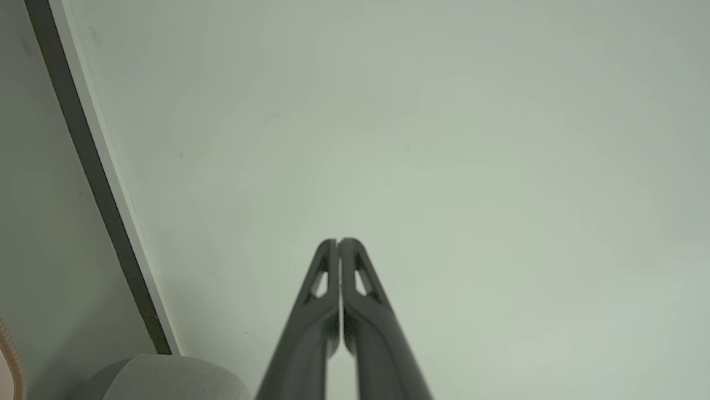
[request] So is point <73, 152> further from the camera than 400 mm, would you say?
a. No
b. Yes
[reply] b
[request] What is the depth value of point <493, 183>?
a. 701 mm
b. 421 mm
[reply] a
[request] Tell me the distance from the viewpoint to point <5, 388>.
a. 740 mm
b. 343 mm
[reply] b
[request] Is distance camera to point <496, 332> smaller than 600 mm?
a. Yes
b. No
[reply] b
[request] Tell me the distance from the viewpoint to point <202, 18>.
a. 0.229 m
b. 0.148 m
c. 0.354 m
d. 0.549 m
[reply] d
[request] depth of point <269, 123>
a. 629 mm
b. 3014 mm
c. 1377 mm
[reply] a
